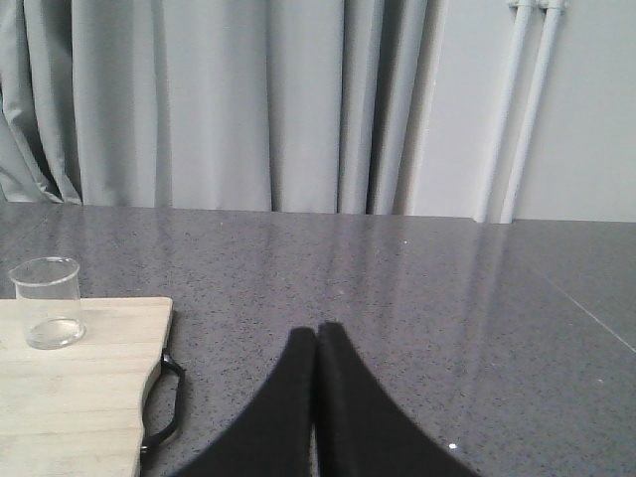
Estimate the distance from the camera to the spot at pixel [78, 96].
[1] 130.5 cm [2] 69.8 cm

[2]

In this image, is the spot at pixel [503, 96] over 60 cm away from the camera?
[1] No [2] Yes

[2]

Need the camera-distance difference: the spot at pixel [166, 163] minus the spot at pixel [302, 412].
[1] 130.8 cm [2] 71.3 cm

[2]

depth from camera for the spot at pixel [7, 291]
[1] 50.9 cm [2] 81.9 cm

[1]

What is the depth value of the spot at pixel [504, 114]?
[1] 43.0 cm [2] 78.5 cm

[2]

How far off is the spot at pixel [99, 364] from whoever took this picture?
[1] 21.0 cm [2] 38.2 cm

[2]

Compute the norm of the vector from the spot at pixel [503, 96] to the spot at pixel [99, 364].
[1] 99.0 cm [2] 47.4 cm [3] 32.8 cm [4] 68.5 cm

[4]

